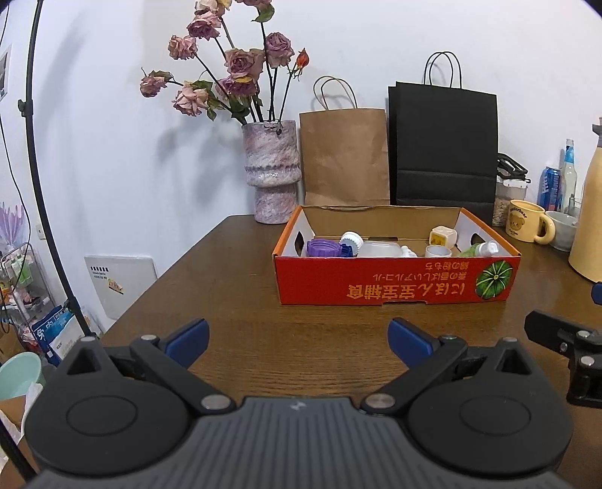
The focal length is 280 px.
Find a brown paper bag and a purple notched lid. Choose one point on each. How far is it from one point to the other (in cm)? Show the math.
Brown paper bag: pixel (343, 143), depth: about 61.6 cm
Purple notched lid: pixel (324, 248), depth: about 42.4 cm
Offset in the image plane: about 25.5 cm
Depth offset = 61.6 - 42.4 = 19.2 cm
Distance = sqrt(offset in the image plane^2 + depth offset^2) = sqrt(25.5^2 + 19.2^2) = 31.9 cm
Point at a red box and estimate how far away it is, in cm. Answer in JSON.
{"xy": [308, 281], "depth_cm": 34.2}
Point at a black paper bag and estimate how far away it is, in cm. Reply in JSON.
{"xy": [442, 129], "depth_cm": 51.9}
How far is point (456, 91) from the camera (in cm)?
47.8
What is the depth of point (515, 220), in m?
0.50
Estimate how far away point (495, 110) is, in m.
0.46
